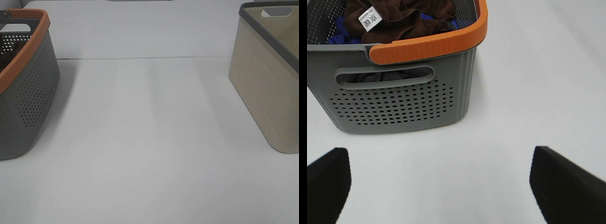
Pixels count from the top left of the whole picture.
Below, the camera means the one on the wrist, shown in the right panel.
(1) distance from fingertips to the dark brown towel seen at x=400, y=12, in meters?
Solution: 0.365 meters
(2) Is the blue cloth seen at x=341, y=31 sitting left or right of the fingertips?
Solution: Left
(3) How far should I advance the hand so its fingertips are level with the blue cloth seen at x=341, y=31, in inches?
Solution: 15.6 inches
